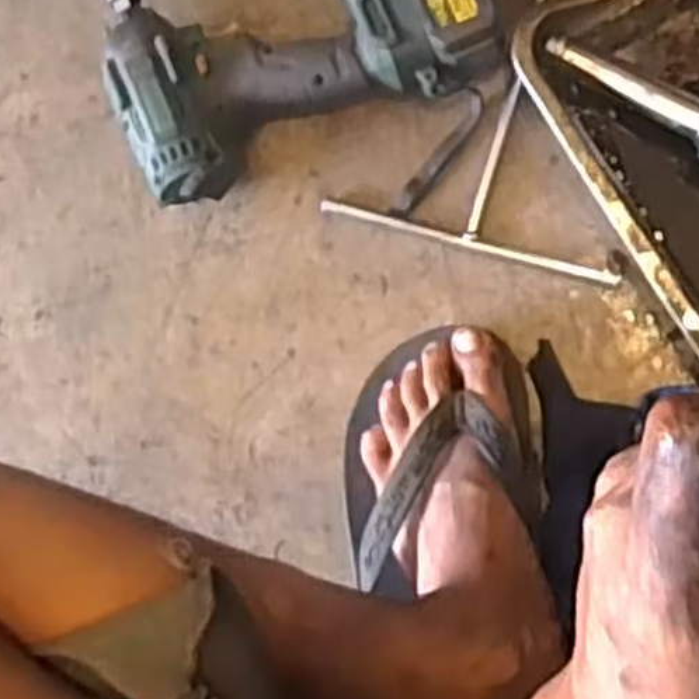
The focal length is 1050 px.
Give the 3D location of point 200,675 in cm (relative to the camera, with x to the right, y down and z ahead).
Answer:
(-5.2, 11.5, 41.3)

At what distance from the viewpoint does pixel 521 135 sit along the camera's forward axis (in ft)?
2.257

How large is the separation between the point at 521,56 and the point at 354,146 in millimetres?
131

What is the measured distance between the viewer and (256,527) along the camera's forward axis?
0.707 metres

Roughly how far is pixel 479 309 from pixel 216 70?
0.228 m

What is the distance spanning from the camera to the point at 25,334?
2.404 ft

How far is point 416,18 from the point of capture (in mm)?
620

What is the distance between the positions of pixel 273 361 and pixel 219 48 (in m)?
0.206

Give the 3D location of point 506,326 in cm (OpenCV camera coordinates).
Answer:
(10.2, -1.6, 68.4)

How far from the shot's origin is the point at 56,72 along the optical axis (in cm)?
73.1

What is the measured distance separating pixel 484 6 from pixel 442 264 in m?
0.171

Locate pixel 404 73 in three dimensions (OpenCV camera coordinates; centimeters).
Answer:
(3.4, -17.3, 64.4)

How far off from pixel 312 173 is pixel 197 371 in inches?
5.91

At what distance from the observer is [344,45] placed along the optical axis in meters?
0.654

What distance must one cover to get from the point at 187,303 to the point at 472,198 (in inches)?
7.94

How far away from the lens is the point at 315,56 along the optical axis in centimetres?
65.5

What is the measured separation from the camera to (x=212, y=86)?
661mm

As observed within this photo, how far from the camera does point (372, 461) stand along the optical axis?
0.663 metres
